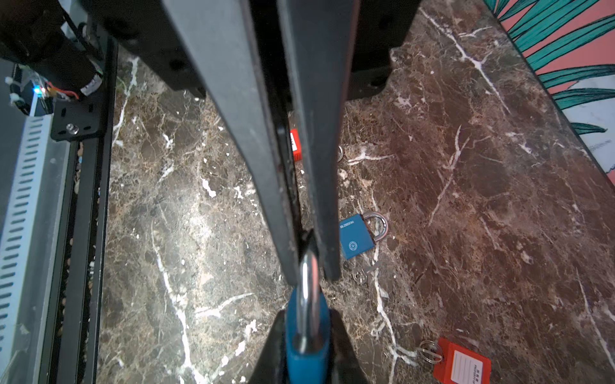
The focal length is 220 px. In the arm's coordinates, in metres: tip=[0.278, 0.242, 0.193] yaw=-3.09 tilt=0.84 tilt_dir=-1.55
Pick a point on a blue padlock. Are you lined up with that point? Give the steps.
Blue padlock: pixel (357, 242)
Where the gripper would land if lowered straight down: (302, 321)
Offset right in the image ≈ 0.073 m
Offset up in the image ≈ 0.062 m
Image right, in the arm's axes = (cos(yaw), sin(yaw)) = (cos(-3.09), sin(-3.09)) = (-0.999, -0.052)
Image up, in the arm's axes = (-sin(yaw), cos(yaw)) = (0.052, -0.999)
Move = offset right × image right + offset up × image up = 0.073 × (-0.999, -0.052) + 0.062 × (0.052, -0.999) = (-0.070, -0.066) m
Target = tip + move = (0.278, 0.242) + (-0.070, -0.066) = (0.208, 0.176) m
Length of the move = √((-0.070)² + (-0.066)²) = 0.096 m
Lined up (within 0.02 m)? 0.096 ≥ 0.02, so no
